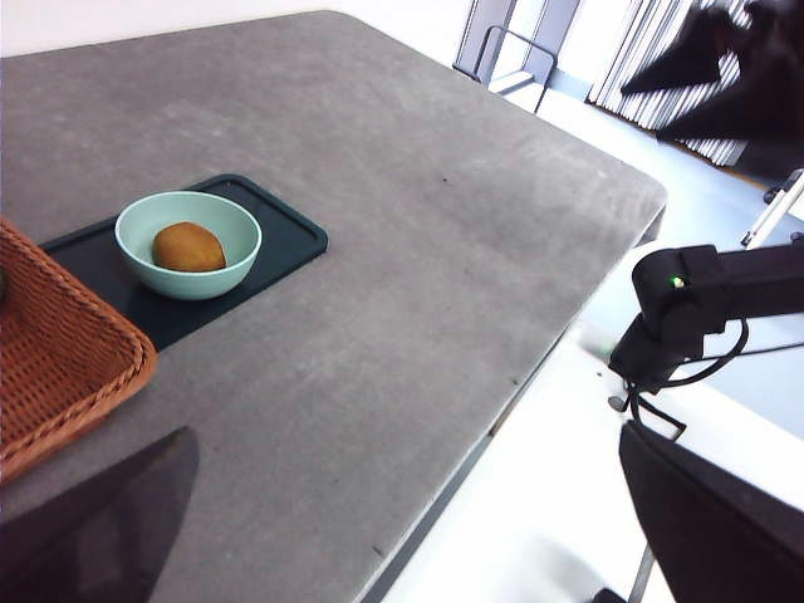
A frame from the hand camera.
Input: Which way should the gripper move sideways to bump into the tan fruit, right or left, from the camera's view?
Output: left
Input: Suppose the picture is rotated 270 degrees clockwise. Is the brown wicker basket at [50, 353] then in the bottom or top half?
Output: bottom
